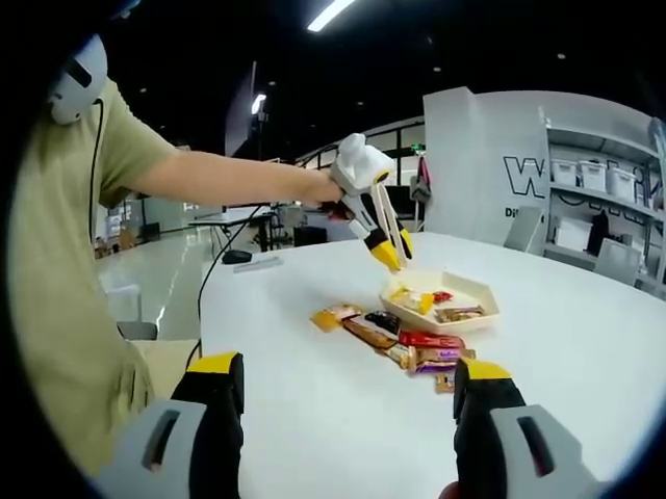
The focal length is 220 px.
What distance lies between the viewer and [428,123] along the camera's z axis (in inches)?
96.35

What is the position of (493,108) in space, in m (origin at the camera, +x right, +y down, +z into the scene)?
(1.879, -1.890, 1.787)

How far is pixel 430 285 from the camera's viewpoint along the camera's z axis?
432 mm

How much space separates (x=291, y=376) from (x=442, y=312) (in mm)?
235

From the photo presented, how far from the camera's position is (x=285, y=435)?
13.4 centimetres

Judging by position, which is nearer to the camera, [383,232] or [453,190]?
[383,232]

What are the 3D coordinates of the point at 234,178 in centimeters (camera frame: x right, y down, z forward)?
(-15.8, -11.5, 27.3)

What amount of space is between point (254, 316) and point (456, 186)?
2.762m

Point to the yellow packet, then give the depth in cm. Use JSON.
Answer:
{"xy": [421, 301], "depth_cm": 33.6}

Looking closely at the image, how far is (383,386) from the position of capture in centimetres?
19.5

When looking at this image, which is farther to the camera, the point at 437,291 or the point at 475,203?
the point at 475,203

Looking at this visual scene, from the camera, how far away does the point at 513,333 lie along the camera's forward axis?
25.0 centimetres

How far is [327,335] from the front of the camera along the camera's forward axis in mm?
287

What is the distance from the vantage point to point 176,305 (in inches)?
61.38

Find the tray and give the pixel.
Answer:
(474, 315)

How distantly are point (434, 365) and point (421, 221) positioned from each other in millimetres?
2841

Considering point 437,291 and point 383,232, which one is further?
point 437,291

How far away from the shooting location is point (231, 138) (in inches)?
34.15

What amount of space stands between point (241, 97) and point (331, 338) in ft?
3.243
